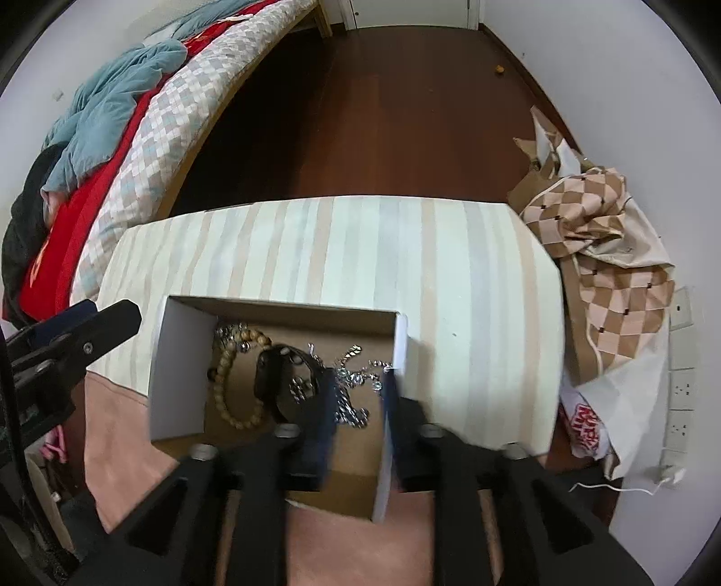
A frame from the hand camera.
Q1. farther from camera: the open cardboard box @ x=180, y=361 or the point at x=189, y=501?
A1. Farther: the open cardboard box @ x=180, y=361

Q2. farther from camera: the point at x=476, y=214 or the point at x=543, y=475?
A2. Farther: the point at x=476, y=214

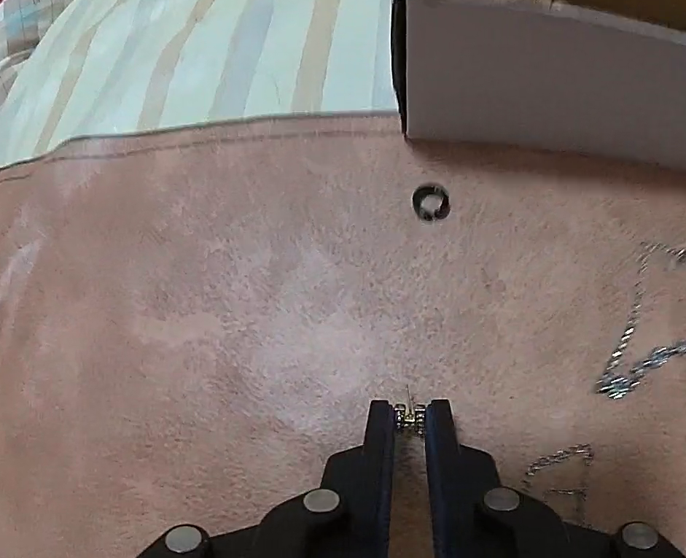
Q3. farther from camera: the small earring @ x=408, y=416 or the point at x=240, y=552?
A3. Farther: the small earring @ x=408, y=416

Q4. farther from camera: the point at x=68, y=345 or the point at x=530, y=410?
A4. Farther: the point at x=68, y=345

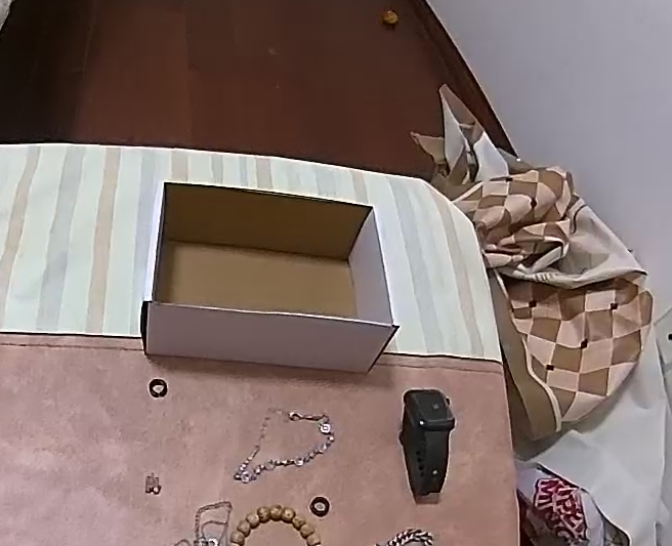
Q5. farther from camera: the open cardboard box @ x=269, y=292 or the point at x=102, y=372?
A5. Farther: the open cardboard box @ x=269, y=292

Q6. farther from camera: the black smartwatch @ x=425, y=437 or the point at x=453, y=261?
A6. Farther: the point at x=453, y=261

